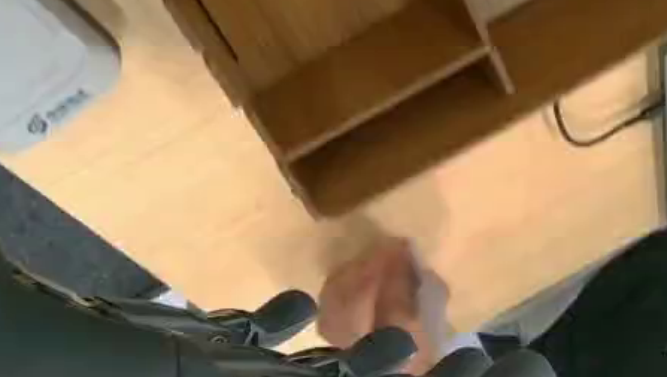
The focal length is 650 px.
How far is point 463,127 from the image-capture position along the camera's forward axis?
0.28 metres

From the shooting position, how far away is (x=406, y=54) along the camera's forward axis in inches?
11.14

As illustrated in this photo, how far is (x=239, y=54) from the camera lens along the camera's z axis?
12.17 inches

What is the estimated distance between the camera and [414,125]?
293mm

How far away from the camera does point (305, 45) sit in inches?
12.21

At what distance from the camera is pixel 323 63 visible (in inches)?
12.13

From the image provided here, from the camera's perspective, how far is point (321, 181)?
298mm

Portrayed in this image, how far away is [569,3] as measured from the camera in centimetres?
29.7

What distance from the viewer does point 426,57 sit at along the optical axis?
27.5 centimetres
